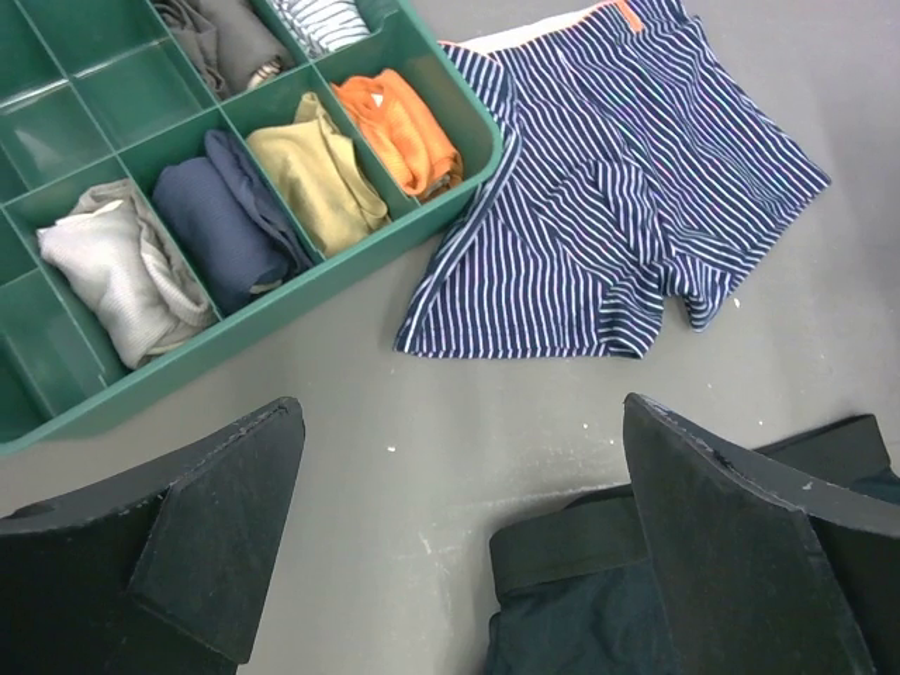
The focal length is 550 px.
Is the claw hovering to the right of the cloth at (110, 246)? -> yes
To close up the space between the gripper and the green tray at (104, 101), which way should the gripper move sideways? -> left
From what you can see on screen, is the cloth at (110, 246) up or down from the green tray at (104, 101)? -> down
Is advancing the gripper 52 centimeters too little to take its fingertips up to the green tray at (104, 101)? -> no
